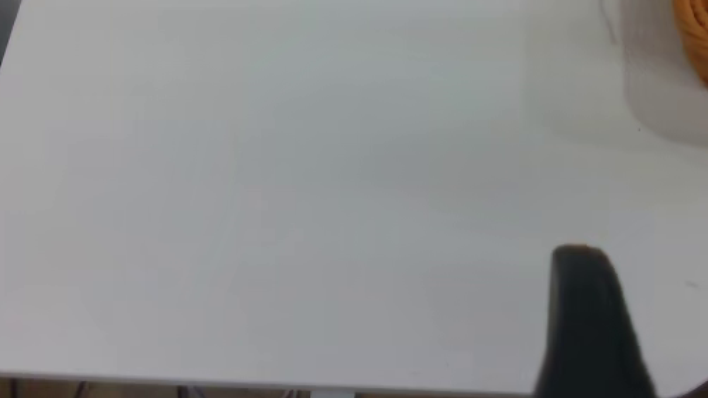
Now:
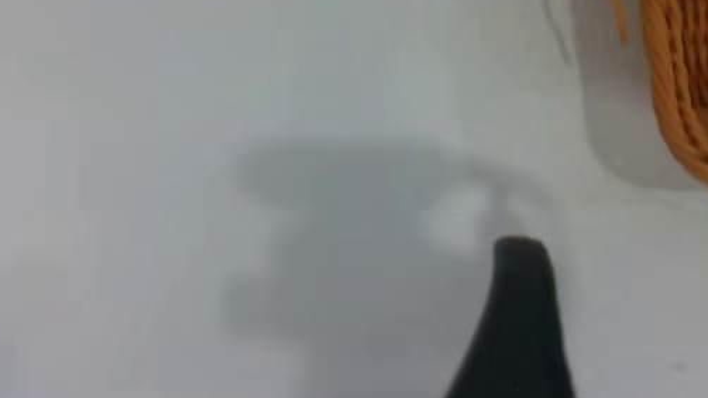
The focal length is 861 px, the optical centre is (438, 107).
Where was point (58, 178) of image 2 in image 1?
[207, 69]
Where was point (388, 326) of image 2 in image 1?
[442, 213]
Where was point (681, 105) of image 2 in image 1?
[693, 2]
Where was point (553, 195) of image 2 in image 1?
[593, 134]
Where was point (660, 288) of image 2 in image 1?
[679, 219]
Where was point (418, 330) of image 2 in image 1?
[466, 220]
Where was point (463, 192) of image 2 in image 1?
[518, 122]
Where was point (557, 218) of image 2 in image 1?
[594, 152]
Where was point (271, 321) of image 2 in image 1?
[347, 194]
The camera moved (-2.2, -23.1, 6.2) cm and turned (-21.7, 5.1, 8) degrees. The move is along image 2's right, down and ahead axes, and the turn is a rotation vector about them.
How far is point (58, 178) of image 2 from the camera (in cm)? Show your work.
Same point in image 1: (207, 69)
Lens distortion: small
Corrected for the turn = (207, 69) rotated by (21.7, -5.1, -8) degrees = (69, -242)
Shift in y = -242 − 178 = -420 px
Pixels from centre = -242 − 107 = -349 px
Depth = (focal length × move down − pixels from centre × move ahead) / shift = (861 × (-23.1) − (-349) × 6.2) / (-420) = (-19889.1 − (-2163.8)) / (-420) = -17725.3 / (-420) = 42.2 cm
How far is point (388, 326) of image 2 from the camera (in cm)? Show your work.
Same point in image 1: (442, 213)
Lens distortion: small
Corrected for the turn = (442, 213) rotated by (21.7, -5.1, -8) degrees = (355, -114)
Shift in y = -114 − 326 = -440 px
Pixels from centre = -114 − 107 = -221 px
Depth = (focal length × move down − pixels from centre × move ahead) / shift = (861 × (-23.1) − (-221) × 6.2) / (-440) = (-19889.1 − (-1370.2)) / (-440) = -18518.9 / (-440) = 42.1 cm
